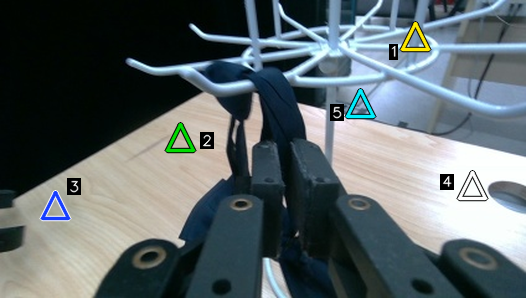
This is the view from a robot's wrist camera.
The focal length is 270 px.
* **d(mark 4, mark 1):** 28.8 cm
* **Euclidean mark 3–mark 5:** 172.7 cm
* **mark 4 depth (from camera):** 31.6 cm
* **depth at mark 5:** 177.4 cm
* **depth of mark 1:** 11.3 cm
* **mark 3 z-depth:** 36.7 cm
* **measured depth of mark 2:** 47.0 cm
